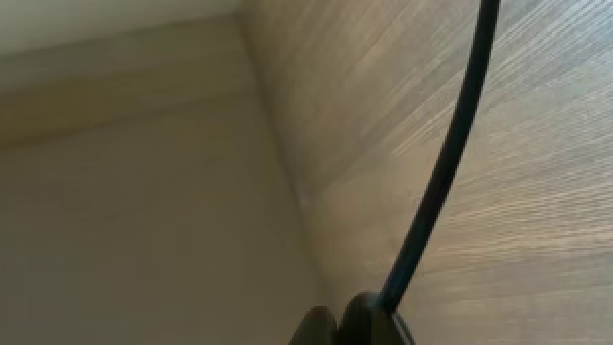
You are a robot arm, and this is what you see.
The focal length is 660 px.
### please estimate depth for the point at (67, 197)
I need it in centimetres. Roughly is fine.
83 centimetres

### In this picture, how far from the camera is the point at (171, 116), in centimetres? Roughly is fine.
86 centimetres

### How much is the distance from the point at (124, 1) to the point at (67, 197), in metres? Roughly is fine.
0.25 metres

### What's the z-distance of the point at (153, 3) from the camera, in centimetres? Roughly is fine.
79 centimetres

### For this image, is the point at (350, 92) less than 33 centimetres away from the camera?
no

